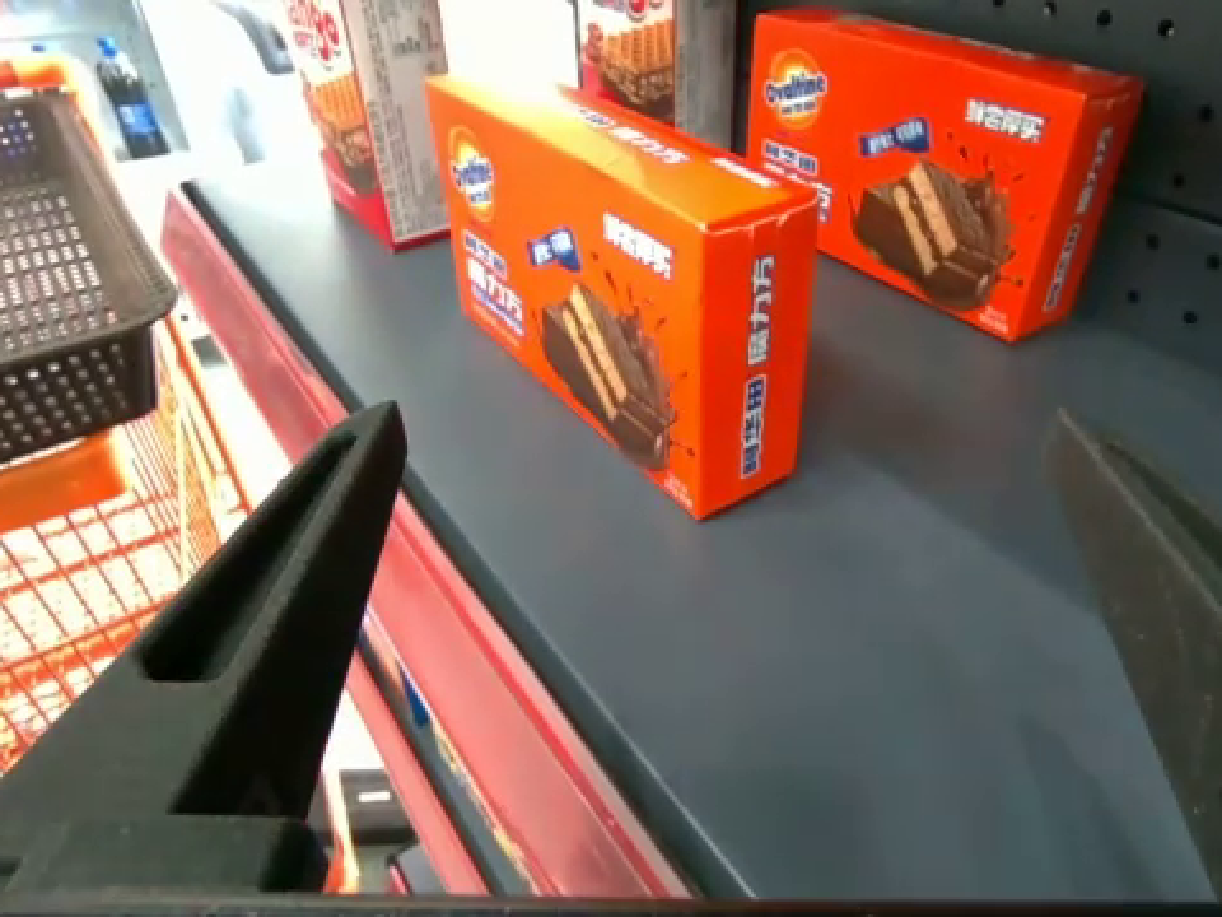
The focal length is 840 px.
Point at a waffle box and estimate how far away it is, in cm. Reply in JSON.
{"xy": [655, 42], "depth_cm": 46.3}
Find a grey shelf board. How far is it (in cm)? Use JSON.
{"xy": [823, 658], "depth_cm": 23.3}
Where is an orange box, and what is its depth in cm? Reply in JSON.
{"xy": [632, 243], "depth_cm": 24.2}
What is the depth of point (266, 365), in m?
0.36
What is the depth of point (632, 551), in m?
0.26
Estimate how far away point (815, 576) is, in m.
0.26
